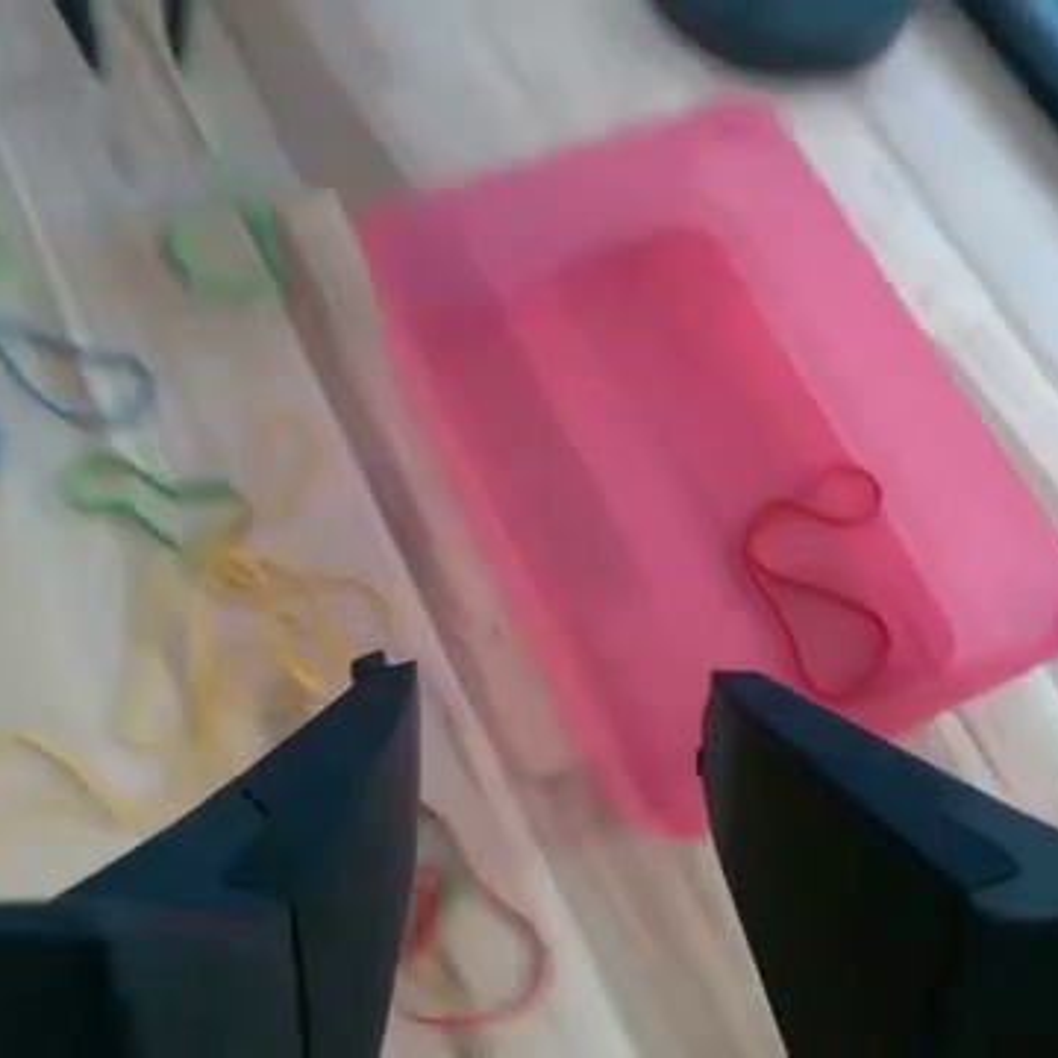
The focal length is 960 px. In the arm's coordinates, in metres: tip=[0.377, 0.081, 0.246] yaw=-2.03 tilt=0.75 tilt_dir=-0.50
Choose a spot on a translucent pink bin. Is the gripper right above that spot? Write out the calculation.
Translucent pink bin: pixel (662, 354)
Going straight down, the gripper lands at: (487, 847)
Error right in the picture ≈ 0.078 m
Error up in the picture ≈ 0.207 m
Picture right, in the arm's axes = (cos(yaw), sin(yaw)) = (cos(-2.03), sin(-2.03)) = (-0.443, -0.896)
Picture up, in the arm's axes = (-sin(yaw), cos(yaw)) = (0.896, -0.443)
Move = error right · picture right + error up · picture up = 0.078 · (-0.443, -0.896) + 0.207 · (0.896, -0.443) = (0.151, -0.162) m
New position = tip + move = (0.377, 0.081) + (0.151, -0.162) = (0.528, -0.081) m
Length of the move = √(0.151² + (-0.162)²) = 0.221 m
Lined up (within 0.02 m)? 0.221 ≥ 0.02, so no
